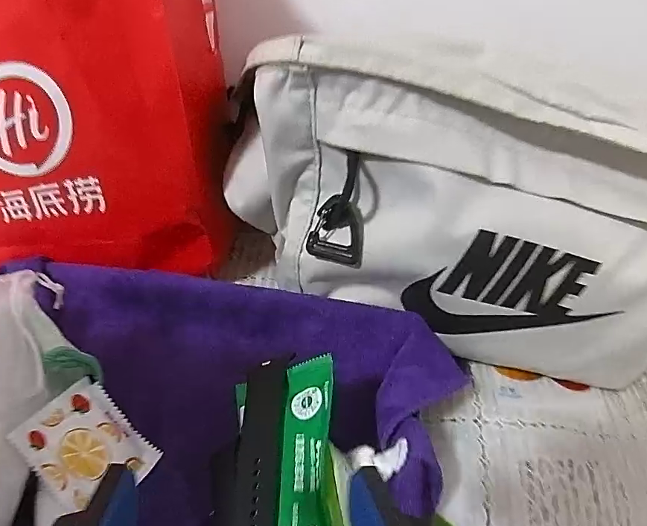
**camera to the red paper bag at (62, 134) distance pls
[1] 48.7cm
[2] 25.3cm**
2

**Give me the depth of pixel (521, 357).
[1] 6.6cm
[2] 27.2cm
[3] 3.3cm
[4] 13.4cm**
2

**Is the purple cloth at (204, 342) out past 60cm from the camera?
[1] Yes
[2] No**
2

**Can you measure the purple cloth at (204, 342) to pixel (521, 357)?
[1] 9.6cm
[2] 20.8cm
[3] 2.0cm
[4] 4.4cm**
2

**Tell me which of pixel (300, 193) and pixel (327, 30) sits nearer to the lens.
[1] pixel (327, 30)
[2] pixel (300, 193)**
2

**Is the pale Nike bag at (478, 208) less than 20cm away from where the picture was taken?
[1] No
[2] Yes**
1

